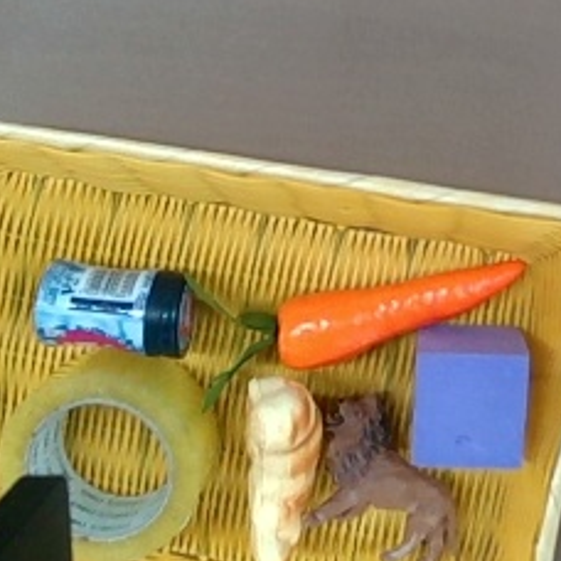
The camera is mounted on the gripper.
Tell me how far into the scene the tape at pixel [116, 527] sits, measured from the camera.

Roughly 53.5 cm from the viewpoint.

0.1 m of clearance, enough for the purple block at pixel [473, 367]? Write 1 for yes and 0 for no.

1

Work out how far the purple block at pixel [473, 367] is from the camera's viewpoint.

Looks like 49.5 cm.

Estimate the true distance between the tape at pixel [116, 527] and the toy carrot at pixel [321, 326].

Straight line: 16.7 cm.

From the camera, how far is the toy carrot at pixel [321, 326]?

Roughly 52.1 cm.

